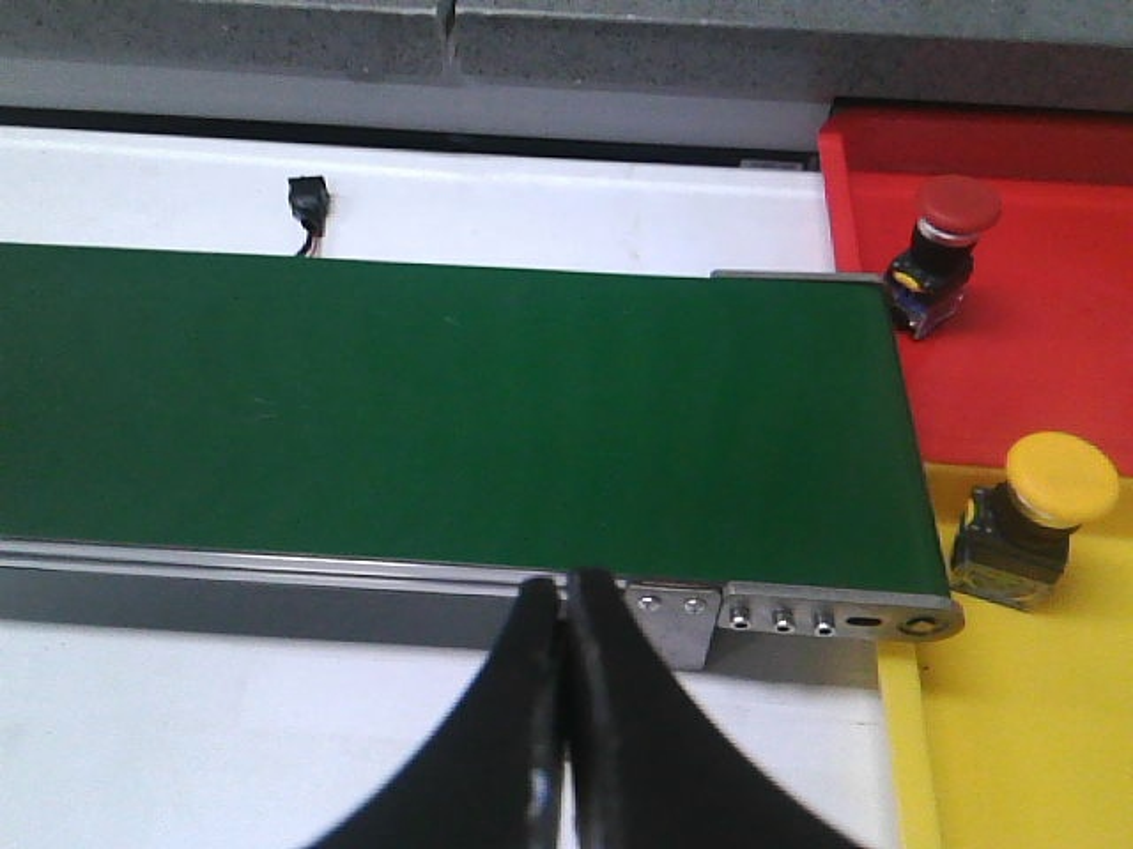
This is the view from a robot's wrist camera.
If the photo is trimmed a little at a time from the top, which of the red-capped button at (x=958, y=204) or the yellow button at (x=1059, y=476) gets cut off first?
The red-capped button
If this picture were projected onto a screen, which side would the yellow tray at (x=1009, y=711) be on for the audience in front: left or right?
Right
If this photo were rotated a quarter turn anticlockwise, which part would the yellow tray at (x=1009, y=711) end up in, bottom or top?
Top
